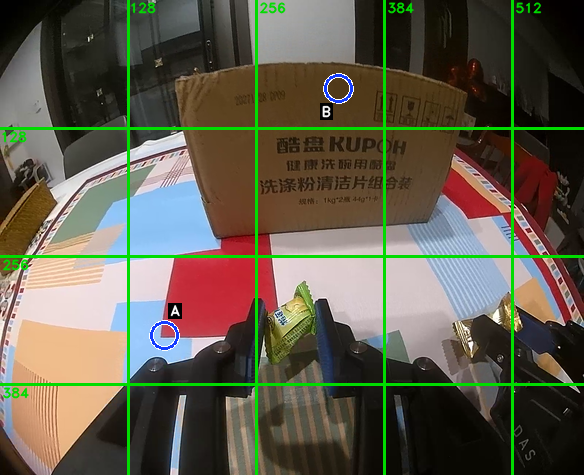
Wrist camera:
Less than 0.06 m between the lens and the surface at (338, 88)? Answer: no
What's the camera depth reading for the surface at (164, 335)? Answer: 0.147 m
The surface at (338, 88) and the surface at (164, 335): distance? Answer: 0.218 m
